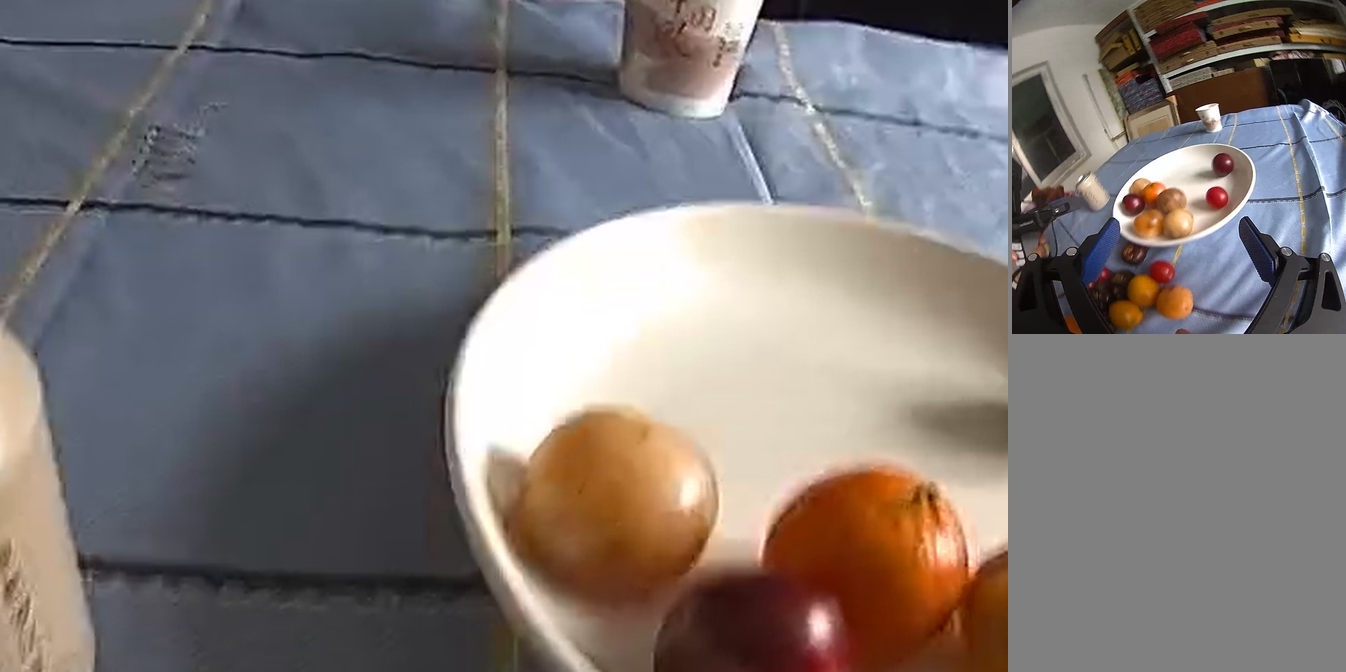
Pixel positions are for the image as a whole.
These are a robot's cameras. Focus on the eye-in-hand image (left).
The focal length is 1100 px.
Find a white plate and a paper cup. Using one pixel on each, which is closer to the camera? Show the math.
White plate: pixel (782, 309), depth ~ 35.1 cm
Paper cup: pixel (696, 15), depth ~ 46.9 cm
Compare the depths: 35.1 < 46.9
Closer: white plate
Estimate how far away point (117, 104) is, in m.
0.423
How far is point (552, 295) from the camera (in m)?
0.299
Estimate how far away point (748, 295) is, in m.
0.348
